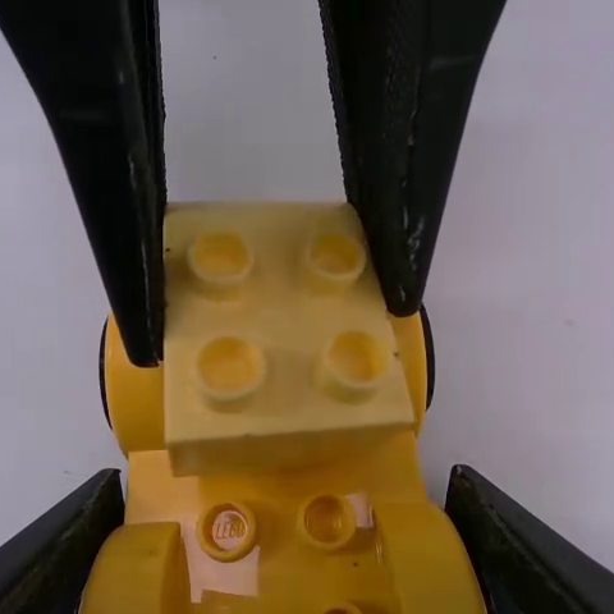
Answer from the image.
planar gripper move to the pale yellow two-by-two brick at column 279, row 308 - 0.1 centimeters to the left, then 4.1 centimeters up
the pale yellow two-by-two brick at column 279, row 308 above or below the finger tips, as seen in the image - above
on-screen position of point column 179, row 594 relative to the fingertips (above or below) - below
